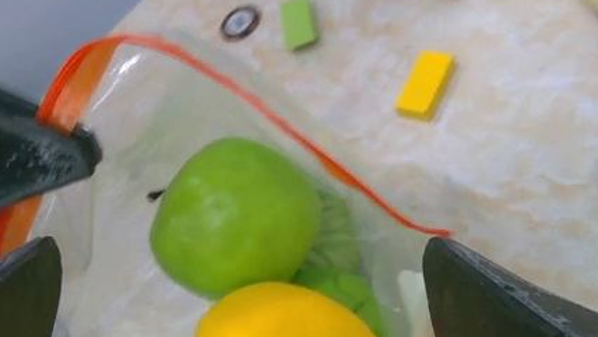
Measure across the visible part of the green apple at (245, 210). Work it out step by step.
Physical size ≈ 7.2 cm
Opposite edges: (188, 287), (285, 158)
Size in the image = sqrt((285 - 188)^2 + (287 - 158)^2) = 161 px
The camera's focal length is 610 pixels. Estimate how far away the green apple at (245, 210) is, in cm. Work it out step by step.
Distance from the camera = focal length * physical size / size in the image = 610 * 7.2 / 161 = 27.3 cm
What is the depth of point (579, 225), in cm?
34.0
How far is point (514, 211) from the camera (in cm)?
36.0
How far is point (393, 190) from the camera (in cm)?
40.2
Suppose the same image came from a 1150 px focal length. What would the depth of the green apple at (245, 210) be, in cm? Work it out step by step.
Distance from the camera = focal length * physical size / size in the image = 1150 * 7.2 / 161 = 51.4 cm
